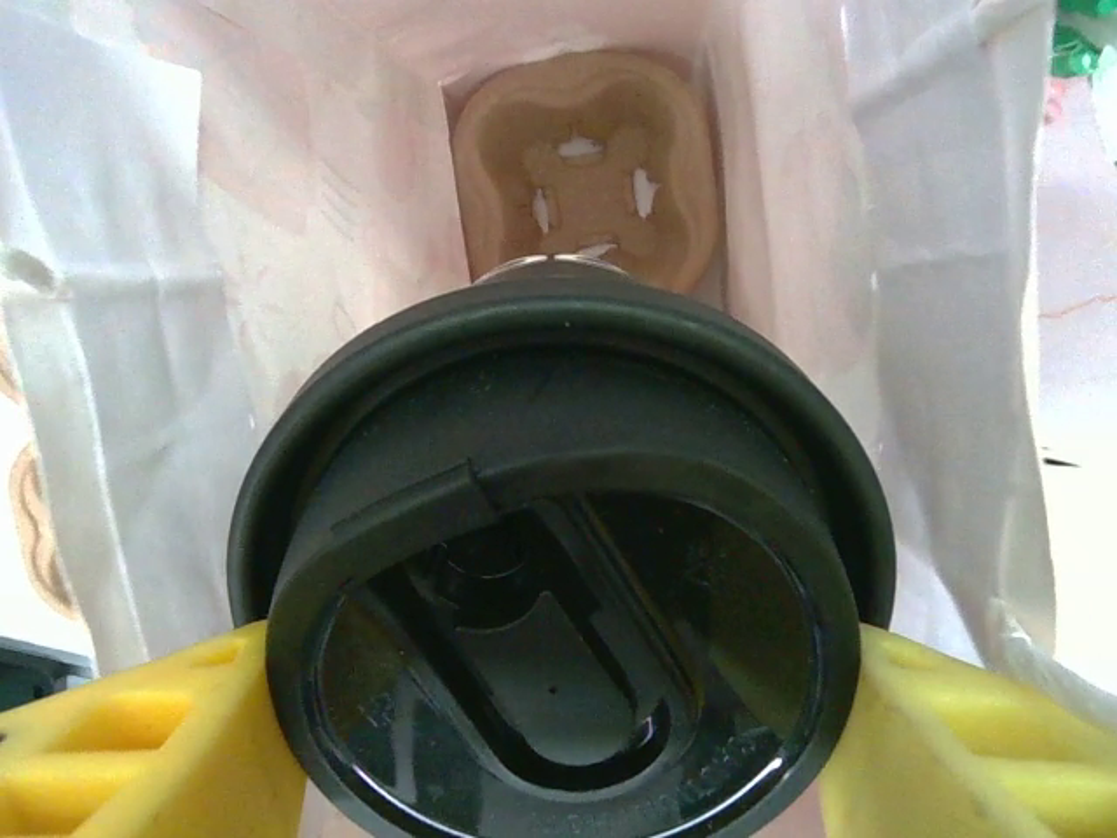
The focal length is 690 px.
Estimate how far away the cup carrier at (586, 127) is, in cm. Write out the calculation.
Physical size: about 8.6 cm
Edge pixels: (586, 51), (586, 248)
Size in pixels = 248 - 51 = 197 px
Distance = focal length * physical size / size in pixels = 690 * 8.6 / 197 = 30.1 cm
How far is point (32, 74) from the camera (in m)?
0.094
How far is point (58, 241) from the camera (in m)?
0.098
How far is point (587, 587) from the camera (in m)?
0.074
